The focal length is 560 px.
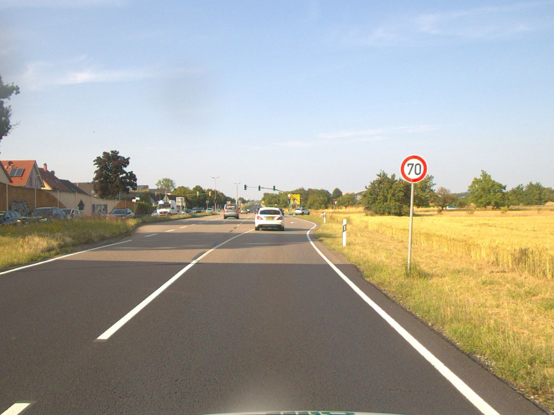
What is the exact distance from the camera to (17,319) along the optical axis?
24.2ft

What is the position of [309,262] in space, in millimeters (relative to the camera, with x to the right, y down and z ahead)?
(901, 1464, 15559)

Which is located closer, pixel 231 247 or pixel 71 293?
pixel 71 293

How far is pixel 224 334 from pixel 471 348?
9.31 feet

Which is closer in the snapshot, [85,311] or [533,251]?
[85,311]

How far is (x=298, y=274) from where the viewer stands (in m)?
12.6

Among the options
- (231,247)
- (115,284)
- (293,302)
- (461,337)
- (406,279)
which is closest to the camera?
(461,337)

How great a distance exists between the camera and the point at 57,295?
944 centimetres

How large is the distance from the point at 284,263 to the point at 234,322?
25.3 ft

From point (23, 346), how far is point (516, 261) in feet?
41.7

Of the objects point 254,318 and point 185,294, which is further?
point 185,294

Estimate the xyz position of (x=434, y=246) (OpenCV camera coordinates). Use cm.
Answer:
(639, 153, 2272)

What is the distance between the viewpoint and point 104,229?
2485 cm

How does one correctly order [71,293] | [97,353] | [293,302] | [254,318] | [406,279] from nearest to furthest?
[97,353], [254,318], [293,302], [71,293], [406,279]

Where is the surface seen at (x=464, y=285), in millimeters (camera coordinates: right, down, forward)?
(3583, 1428, 10680)

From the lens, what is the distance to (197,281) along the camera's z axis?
11.2m

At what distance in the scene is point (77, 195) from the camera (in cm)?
6515

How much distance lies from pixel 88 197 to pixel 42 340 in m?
66.8

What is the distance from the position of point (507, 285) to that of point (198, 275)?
6.30 m

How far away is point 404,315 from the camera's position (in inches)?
316

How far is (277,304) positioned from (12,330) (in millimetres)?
3767

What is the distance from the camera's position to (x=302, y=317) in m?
7.79

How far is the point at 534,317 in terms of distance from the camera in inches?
302
